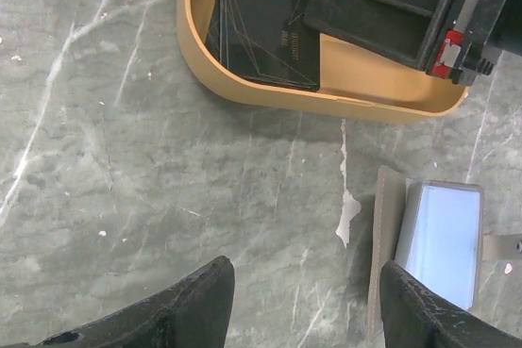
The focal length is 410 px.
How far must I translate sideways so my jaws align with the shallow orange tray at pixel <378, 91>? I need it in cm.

right by 4.4cm

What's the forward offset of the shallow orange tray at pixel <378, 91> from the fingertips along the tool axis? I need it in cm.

17.3cm

